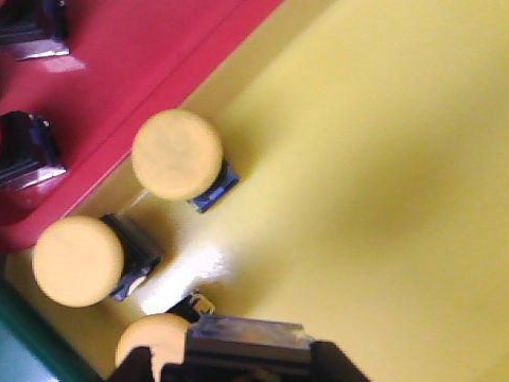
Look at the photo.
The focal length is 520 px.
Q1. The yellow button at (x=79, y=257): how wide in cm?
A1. 3.8 centimeters

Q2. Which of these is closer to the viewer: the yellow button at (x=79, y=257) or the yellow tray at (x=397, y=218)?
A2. the yellow button

